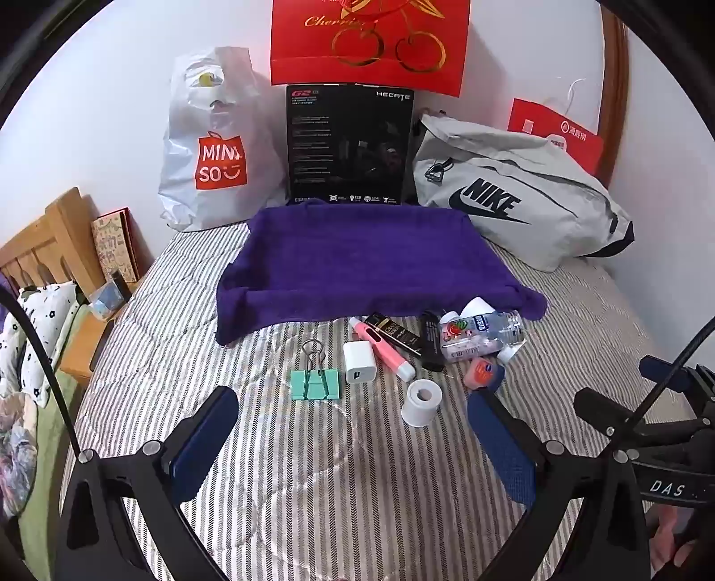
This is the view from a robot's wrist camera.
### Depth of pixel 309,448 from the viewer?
Approximately 19.7 centimetres

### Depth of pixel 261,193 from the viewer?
Approximately 42.0 centimetres

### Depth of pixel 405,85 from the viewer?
Approximately 32.2 centimetres

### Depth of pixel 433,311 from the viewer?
Approximately 29.5 centimetres

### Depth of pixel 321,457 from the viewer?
Approximately 19.2 centimetres

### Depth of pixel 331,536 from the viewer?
Approximately 14.8 centimetres

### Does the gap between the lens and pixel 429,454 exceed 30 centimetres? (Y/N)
N

